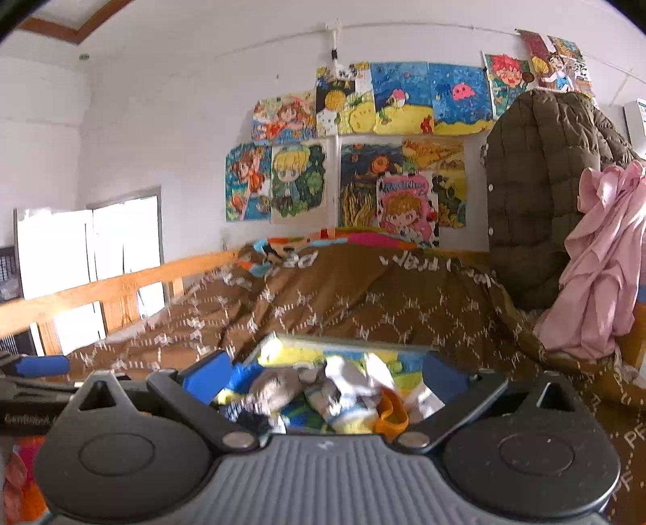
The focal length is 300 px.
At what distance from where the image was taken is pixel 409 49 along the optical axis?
101.6 centimetres

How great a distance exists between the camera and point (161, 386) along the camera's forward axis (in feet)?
0.24

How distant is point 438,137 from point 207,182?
112.5 centimetres

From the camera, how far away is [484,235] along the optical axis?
1094 millimetres

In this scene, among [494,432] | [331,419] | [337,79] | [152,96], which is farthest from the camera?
[152,96]

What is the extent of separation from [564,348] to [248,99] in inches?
61.70

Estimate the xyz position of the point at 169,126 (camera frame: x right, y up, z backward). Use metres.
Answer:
(-0.924, 0.908, -1.415)

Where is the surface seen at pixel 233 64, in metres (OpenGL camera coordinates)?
(-0.505, 1.167, -1.243)

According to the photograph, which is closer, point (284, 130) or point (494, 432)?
point (494, 432)

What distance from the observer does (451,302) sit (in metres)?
0.67

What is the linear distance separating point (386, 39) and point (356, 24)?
182 millimetres

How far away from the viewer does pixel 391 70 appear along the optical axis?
106.1 cm

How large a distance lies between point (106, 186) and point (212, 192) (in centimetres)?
106.6

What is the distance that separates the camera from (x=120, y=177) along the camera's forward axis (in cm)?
159.5

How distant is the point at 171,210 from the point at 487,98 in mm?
1693

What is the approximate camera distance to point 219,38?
4.049 ft

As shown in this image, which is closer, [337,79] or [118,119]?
[337,79]

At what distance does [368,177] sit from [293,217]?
372 mm

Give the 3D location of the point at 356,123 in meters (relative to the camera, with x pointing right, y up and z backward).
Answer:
(0.126, 0.671, -1.148)

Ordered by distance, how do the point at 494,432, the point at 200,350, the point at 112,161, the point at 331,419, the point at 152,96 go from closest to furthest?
the point at 494,432 → the point at 331,419 → the point at 200,350 → the point at 152,96 → the point at 112,161

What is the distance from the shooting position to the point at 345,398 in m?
0.42

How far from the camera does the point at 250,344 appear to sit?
2.101 ft

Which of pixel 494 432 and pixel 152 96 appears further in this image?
pixel 152 96
